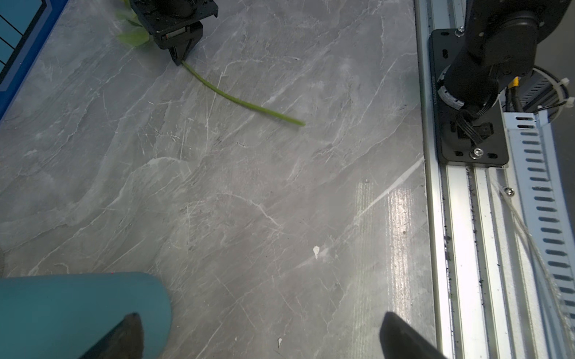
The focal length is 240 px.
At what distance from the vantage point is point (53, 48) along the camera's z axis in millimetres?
459

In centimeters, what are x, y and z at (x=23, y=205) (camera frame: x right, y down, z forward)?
(-40.8, 3.8, 33.6)

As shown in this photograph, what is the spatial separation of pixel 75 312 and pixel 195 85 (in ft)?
1.10

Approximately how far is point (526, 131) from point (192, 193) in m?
0.43

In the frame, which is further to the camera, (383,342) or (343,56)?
(343,56)

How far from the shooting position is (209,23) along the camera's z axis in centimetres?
44.4

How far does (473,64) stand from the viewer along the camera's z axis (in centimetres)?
29.1

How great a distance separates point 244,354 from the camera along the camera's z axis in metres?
0.26

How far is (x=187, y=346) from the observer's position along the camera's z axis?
0.859 ft

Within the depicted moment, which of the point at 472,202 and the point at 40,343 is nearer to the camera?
the point at 40,343

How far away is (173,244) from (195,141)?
5.64 inches

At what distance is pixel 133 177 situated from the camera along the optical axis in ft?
1.12

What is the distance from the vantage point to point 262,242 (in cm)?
29.9

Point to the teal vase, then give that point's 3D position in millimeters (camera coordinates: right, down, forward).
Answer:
(34, 321), at (-155, 82, 132)

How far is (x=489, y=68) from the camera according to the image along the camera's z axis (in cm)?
28.3

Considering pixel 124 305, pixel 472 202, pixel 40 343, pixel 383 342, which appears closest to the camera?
pixel 383 342

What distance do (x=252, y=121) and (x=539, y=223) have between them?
1.158 feet

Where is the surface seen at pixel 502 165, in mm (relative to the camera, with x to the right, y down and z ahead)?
(248, -14, 315)
